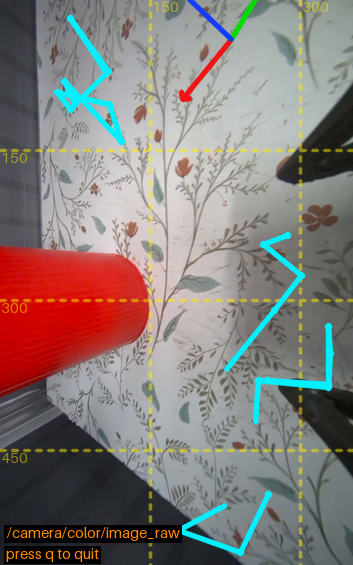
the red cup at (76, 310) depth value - 0.143 m
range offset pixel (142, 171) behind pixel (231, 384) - 0.030 m
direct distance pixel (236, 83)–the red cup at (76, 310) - 0.193 m
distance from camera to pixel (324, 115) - 0.116 m
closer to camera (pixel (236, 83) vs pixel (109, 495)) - pixel (236, 83)
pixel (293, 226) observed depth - 0.129 m
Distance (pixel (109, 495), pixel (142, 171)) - 0.380 m
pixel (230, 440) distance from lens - 0.165 m
